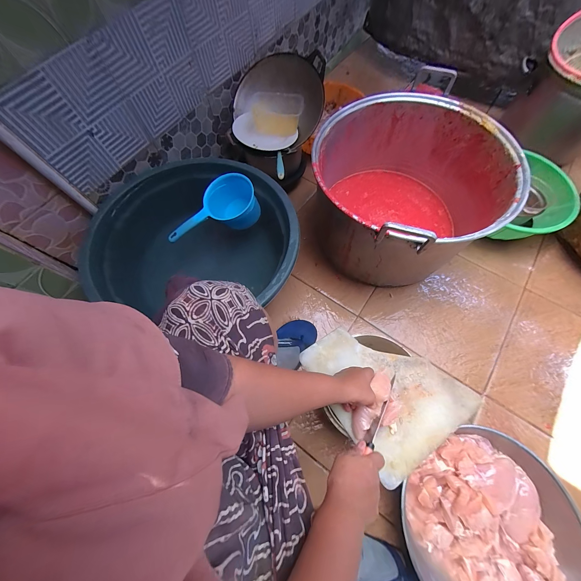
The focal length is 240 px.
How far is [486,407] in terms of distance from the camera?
66.8cm

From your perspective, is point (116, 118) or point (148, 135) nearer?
point (116, 118)

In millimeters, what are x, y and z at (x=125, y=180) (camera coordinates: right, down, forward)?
(-498, -333, 736)

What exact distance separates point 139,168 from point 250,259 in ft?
1.44

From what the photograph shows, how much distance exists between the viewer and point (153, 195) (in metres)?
0.75

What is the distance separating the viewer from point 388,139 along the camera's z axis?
81.7 centimetres

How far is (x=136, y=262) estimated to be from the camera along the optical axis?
0.82m

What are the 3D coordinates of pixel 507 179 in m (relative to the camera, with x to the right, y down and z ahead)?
(0.557, -0.285, 0.626)

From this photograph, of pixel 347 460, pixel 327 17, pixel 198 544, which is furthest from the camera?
pixel 327 17

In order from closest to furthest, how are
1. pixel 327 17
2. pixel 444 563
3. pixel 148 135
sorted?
pixel 444 563 < pixel 148 135 < pixel 327 17

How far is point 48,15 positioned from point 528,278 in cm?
138.9

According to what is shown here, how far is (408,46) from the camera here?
1.08m

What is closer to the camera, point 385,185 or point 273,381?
point 273,381

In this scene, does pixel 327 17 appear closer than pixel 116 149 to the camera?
No

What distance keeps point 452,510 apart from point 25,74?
1237mm

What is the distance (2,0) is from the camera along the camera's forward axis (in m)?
0.41

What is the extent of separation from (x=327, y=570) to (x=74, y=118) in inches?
37.50

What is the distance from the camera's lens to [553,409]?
2.172ft

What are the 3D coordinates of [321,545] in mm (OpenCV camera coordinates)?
(37, 298, 285)

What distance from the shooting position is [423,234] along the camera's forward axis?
0.47 metres

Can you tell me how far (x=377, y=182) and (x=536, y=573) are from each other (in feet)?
3.52

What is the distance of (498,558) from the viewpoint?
516 mm

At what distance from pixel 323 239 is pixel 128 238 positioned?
643 mm
